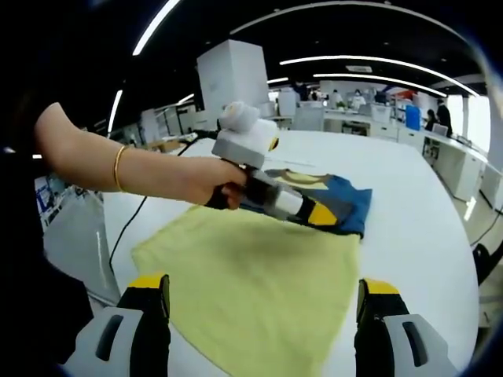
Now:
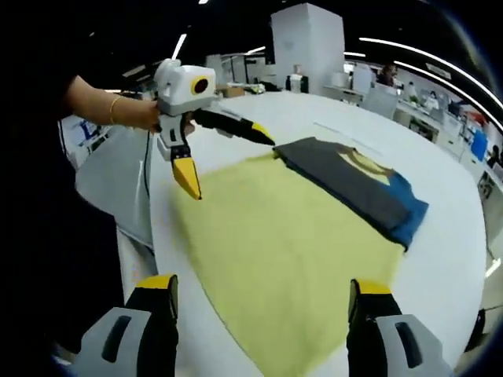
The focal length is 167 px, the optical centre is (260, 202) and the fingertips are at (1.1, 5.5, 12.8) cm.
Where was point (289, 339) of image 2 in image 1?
[277, 357]
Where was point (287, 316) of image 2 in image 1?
[265, 337]
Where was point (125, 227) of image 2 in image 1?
[95, 292]
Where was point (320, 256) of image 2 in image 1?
[278, 273]
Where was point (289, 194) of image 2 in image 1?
[235, 228]
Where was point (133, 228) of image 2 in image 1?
[103, 293]
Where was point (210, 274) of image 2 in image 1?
[183, 319]
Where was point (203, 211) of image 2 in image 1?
[164, 264]
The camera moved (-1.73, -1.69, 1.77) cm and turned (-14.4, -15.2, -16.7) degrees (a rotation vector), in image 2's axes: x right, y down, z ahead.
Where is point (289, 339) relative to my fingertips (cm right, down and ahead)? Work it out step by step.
In image 1: (277, 357)
Lens distortion: too large to triangulate
Depth ≈ 12.5 cm
Right of the camera ≈ 2.9 cm
Down from the camera ≈ 13.9 cm
From the fingertips = (right, down, depth) − fingertips = (2.9, 13.9, 12.5) − (1.1, 5.5, 12.8) = (1.8, 8.4, -0.3) cm
If I closed now, would that point be between the fingertips? no
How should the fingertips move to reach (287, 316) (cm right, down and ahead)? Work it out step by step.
In image 1: (265, 337)
Lens distortion: too large to triangulate
Depth ≈ 14.4 cm
Right of the camera ≈ 2.8 cm
Down from the camera ≈ 11.9 cm
From the fingertips = (right, down, depth) − fingertips = (2.8, 11.9, 14.4) − (1.1, 5.5, 12.8) = (1.7, 6.4, 1.6) cm
If I closed now, would that point be between the fingertips? no
